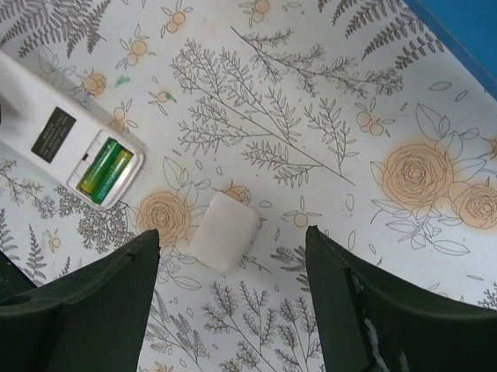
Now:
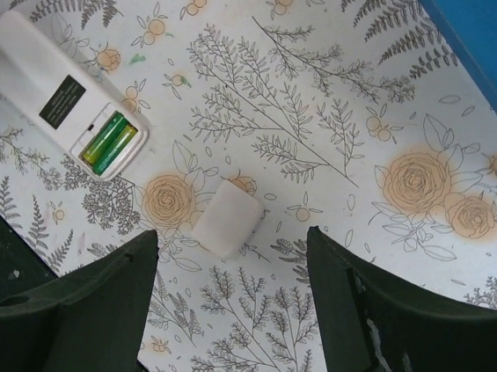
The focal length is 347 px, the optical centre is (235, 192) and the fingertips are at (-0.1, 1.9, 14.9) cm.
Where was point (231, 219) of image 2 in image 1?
[227, 231]
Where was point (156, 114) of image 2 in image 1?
[144, 132]
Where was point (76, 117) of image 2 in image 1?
[69, 148]
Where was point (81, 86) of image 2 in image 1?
[71, 117]
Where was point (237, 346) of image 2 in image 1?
[246, 367]
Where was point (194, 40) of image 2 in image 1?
[176, 55]
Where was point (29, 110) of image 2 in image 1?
[21, 147]
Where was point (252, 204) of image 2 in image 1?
[248, 213]
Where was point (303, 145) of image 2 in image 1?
[294, 148]
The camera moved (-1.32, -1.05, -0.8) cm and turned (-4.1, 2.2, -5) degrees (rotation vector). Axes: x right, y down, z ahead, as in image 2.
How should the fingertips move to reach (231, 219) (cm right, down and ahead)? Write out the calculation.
Same point in image 1: (227, 231)
Lens distortion: small
Corrected for the turn = (227, 231) rotated by (4.1, -2.2, 5) degrees = (211, 205)
Parallax in x = 211 - 231 = -20 px
Pixels from centre = 211 - 235 = -24 px
Depth = (focal length × move right - pixels from centre × move ahead) / parallax = (347 × (-1.32) - (-24) × (-0.8)) / (-20) = (-458.04 - 19.2) / (-20) = -477.24 / (-20) = 23.9 cm
Right of the camera = (x - centre x) × depth / focal length = (231 - 235) × 23.9 / 347 = -0.3 cm
Down from the camera = (y - centre y) × depth / focal length = (219 - 192) × 23.9 / 347 = 1.9 cm
Offset = (right, down, depth) - fingertips = (-0.3, 1.9, 23.9) - (-0.1, 1.9, 14.9) = (-0.2, 0.0, 9.0) cm
Between the fingers? no
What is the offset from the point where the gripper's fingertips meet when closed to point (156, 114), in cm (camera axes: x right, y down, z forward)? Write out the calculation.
Same point in image 1: (144, 132)
Lens distortion: small
Corrected for the turn = (144, 132) rotated by (4.1, -2.2, 5) degrees = (135, 97)
Parallax in x = 135 - 156 = -21 px
Pixels from centre = 135 - 235 = -100 px
Depth = (focal length × move right - pixels from centre × move ahead) / parallax = (347 × (-1.32) - (-100) × (-0.8)) / (-21) = (-458.04 - 80) / (-21) = -538.04 / (-21) = 25.6 cm
Right of the camera = (x - centre x) × depth / focal length = (156 - 235) × 25.6 / 347 = -5.8 cm
Down from the camera = (y - centre y) × depth / focal length = (114 - 192) × 25.6 / 347 = -5.8 cm
Offset = (right, down, depth) - fingertips = (-5.8, -5.8, 25.6) - (-0.1, 1.9, 14.9) = (-5.7, -7.7, 10.7) cm
Between the fingers? no
